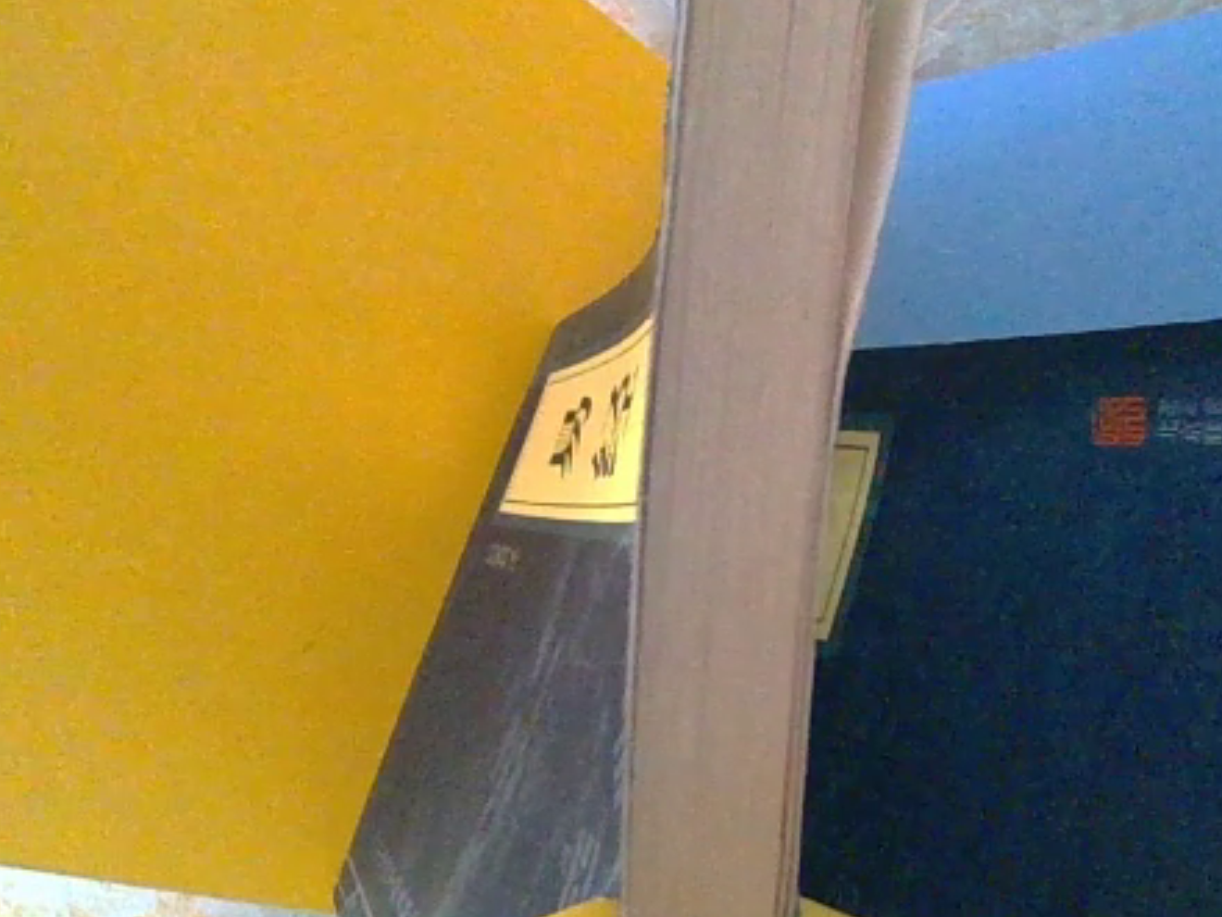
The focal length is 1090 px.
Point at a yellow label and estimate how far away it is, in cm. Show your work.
Pixel: (859, 448)
Endpoints: (825, 638), (860, 432)
Size in the image = √((860 - 825)² + (638 - 432)²) = 209 px
Actual size ≈ 2.8 cm
Distance from the camera = focal length × actual size / size in the image = 1090 × 2.8 / 209 = 14.6 cm
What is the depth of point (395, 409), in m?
0.219
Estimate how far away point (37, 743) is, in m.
0.191
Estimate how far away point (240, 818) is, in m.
0.213
